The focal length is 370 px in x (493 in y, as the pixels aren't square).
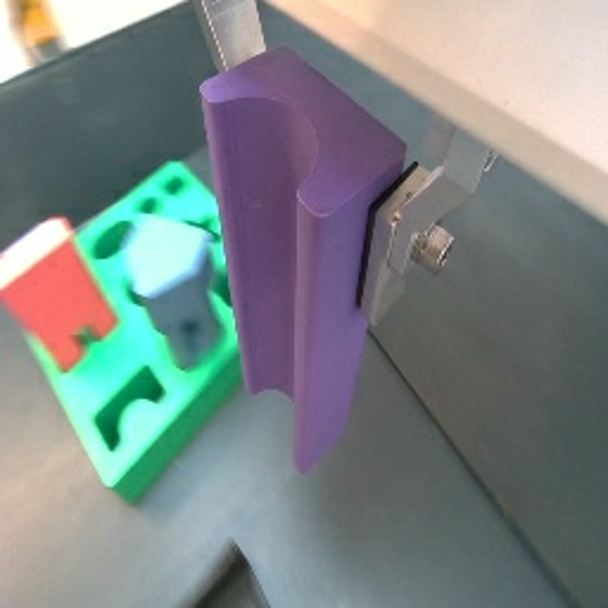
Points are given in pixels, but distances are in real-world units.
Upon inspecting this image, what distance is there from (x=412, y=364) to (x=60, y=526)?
366 millimetres

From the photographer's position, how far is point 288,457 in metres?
0.371

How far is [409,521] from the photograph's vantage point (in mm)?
343

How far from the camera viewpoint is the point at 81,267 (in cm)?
32.5

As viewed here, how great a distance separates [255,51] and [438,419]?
32.9 cm

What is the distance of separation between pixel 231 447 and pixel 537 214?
329 mm

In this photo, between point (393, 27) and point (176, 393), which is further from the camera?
point (176, 393)

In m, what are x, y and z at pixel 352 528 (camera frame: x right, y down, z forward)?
(0.052, 0.156, 0.342)

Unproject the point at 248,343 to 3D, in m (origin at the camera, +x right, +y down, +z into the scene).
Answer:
(-0.026, 0.016, 0.199)

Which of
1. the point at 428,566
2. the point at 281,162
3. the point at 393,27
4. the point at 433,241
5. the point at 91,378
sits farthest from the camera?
the point at 91,378

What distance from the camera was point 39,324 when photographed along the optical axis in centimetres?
31.9

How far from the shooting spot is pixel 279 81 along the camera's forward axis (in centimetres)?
12.2

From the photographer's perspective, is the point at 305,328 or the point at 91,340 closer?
the point at 305,328

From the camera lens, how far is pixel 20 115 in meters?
0.434

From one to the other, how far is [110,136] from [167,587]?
422 mm

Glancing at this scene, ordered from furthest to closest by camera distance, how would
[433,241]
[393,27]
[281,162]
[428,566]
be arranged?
[428,566] > [281,162] > [433,241] > [393,27]

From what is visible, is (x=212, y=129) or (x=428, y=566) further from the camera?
(x=428, y=566)

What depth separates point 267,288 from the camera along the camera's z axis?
0.176 meters

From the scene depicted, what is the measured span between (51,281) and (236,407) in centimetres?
19.3

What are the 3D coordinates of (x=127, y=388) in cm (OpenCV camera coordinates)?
(-16.7, 6.2, 36.2)

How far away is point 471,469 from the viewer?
0.356m

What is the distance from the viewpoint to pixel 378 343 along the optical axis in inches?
16.70

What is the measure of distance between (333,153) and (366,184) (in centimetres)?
1.3
